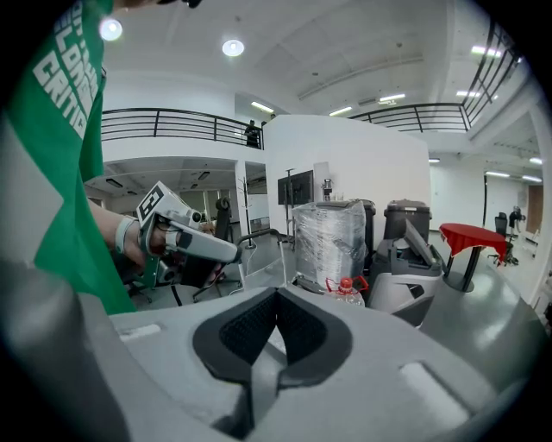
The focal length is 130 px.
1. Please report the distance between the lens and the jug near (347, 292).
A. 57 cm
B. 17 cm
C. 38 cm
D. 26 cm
A
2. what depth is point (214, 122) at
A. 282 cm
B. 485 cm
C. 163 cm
A
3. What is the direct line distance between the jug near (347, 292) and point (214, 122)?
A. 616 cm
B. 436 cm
B
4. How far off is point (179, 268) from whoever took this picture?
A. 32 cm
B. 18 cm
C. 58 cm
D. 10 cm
B
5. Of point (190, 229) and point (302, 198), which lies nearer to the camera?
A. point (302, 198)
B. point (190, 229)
B
